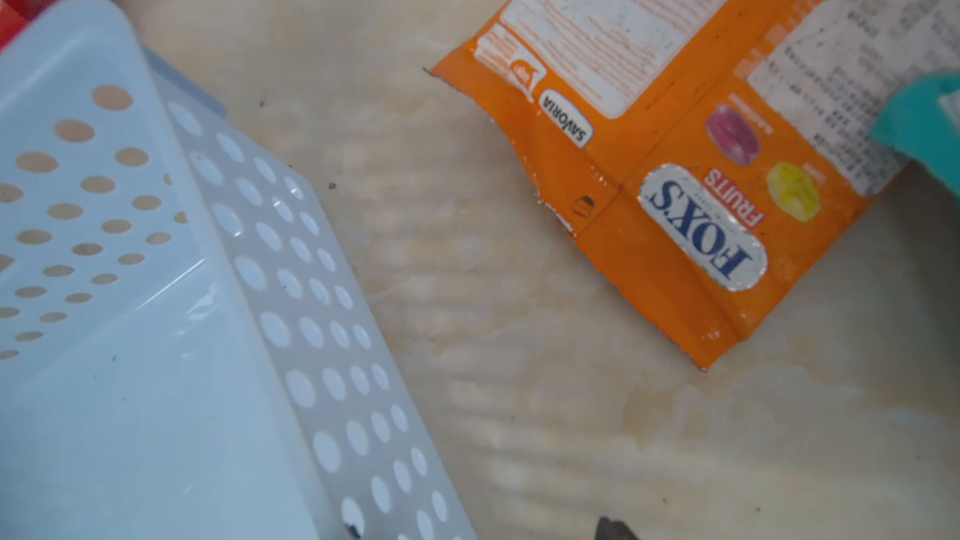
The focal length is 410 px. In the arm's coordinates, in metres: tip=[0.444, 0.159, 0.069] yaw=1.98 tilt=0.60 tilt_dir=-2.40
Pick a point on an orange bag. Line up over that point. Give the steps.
Orange bag: at (660, 177)
Spot straight below the gripper: (515, 465)
Gap right in the picture ≈ 0.050 m
Gap up in the picture ≈ 0.091 m
Picture right, in the arm's axes = (cos(yaw), sin(yaw)) = (cos(1.98), sin(1.98)) = (-0.398, 0.917)
Picture up, in the arm's axes = (-sin(yaw), cos(yaw)) = (-0.917, -0.398)
Move = gap right * picture right + gap up * picture up = 0.050 * (-0.398, 0.917) + 0.091 * (-0.917, -0.398) = (-0.103, 0.010) m
Target = tip + move = (0.444, 0.159) + (-0.103, 0.010) = (0.341, 0.169) m
Length of the move = sqrt((-0.103)^2 + 0.010^2) = 0.103 m
Lined up before the move (within 0.02 m)? 0.103 >= 0.02, so no
